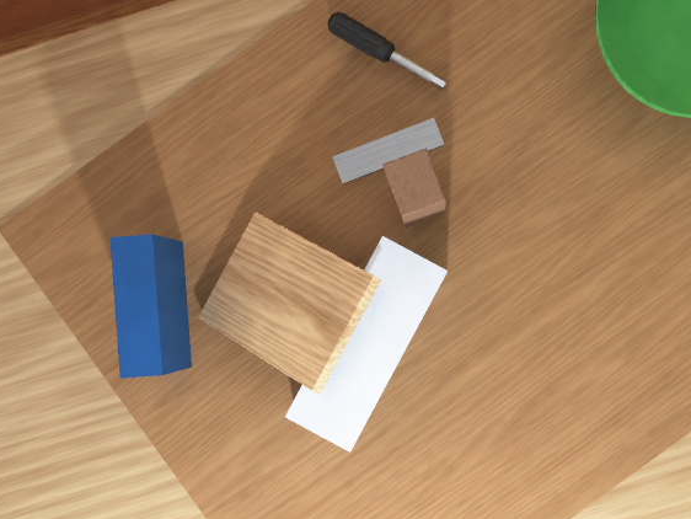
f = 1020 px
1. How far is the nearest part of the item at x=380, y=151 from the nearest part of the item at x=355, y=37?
About 19 millimeters
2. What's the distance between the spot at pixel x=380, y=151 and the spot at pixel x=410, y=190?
About 98 millimeters
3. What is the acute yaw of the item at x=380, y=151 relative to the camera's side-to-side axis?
About 21 degrees
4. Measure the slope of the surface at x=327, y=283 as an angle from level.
About 29 degrees
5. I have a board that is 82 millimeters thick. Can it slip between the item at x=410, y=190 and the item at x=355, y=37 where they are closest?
No
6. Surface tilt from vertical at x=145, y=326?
About 90 degrees
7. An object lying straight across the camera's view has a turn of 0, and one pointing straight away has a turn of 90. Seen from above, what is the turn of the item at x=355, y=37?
About 31 degrees
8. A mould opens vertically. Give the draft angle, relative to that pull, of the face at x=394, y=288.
About 90 degrees
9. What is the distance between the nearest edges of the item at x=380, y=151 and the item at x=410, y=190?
About 10 millimeters
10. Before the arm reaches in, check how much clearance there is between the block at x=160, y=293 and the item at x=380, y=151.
About 120 millimeters
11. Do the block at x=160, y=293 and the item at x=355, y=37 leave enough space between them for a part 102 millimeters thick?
Yes
